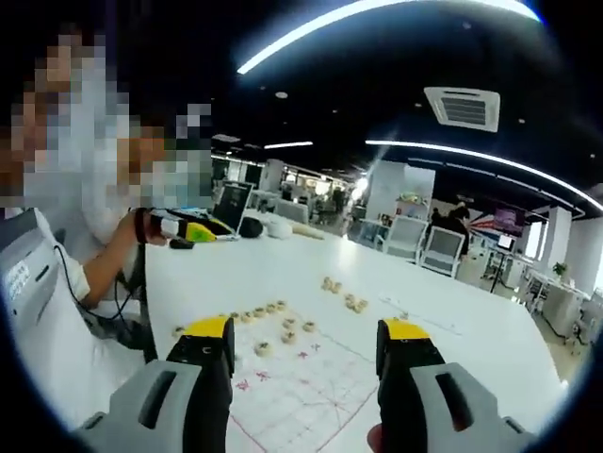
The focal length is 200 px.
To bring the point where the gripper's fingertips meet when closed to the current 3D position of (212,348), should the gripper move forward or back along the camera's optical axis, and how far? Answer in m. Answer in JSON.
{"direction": "back", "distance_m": 0.059}

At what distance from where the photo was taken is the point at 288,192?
5418 mm

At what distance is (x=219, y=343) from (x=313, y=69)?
2.867m

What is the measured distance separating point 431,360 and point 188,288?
1.644ft

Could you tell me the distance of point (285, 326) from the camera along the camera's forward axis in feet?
1.214

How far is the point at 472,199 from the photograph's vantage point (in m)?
3.905

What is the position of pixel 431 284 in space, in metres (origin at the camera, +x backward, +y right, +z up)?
(-0.729, 0.558, -0.246)

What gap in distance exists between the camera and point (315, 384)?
0.236 metres

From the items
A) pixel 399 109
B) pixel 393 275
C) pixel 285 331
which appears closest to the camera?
pixel 285 331

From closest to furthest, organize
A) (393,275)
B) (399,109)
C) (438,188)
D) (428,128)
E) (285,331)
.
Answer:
1. (285,331)
2. (393,275)
3. (399,109)
4. (428,128)
5. (438,188)

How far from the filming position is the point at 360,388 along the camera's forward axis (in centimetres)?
23.1

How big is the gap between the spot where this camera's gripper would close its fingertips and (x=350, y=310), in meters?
0.396

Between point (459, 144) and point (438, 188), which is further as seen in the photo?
point (438, 188)

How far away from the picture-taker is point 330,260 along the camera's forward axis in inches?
33.97

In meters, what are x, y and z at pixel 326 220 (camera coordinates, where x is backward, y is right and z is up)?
(-5.207, 0.565, 0.223)

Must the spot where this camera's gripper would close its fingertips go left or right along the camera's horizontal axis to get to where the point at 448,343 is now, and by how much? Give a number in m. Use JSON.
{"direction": "right", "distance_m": 0.344}

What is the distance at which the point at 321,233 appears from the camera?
1381mm

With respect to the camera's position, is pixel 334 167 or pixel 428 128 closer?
pixel 428 128

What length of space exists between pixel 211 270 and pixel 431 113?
10.905 ft

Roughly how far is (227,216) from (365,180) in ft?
16.221

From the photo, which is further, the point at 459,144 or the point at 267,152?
the point at 267,152

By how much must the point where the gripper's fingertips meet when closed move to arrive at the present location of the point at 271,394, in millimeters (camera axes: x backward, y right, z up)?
(-77, -58, -176)

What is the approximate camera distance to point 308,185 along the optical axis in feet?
17.806

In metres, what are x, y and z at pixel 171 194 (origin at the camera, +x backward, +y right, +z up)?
(-0.292, -0.235, 0.060)

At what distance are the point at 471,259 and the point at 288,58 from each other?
3.701 m

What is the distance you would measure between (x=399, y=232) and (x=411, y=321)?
1841 mm

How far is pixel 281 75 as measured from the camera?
2.238 m
